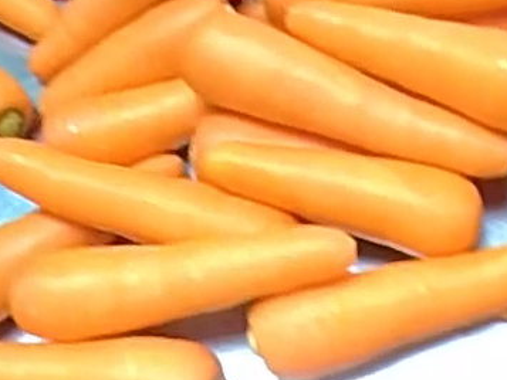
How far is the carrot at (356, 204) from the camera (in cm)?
54.0
